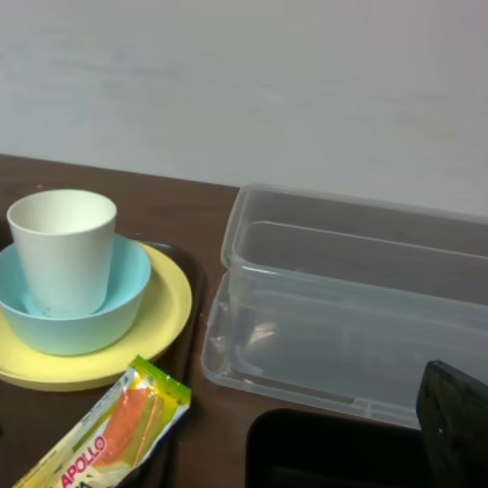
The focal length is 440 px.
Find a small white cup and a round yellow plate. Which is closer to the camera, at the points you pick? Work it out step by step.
Small white cup: pixel (63, 218), depth ≈ 34.4 cm
Round yellow plate: pixel (35, 370), depth ≈ 30.1 cm
Depths: 30.1 < 34.4
Answer: round yellow plate
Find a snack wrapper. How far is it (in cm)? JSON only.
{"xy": [105, 448], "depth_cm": 24.5}
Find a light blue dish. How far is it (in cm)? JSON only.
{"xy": [56, 336], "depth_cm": 30.0}
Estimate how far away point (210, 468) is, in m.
0.254
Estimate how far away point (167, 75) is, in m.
0.554
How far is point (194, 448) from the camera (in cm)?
26.4
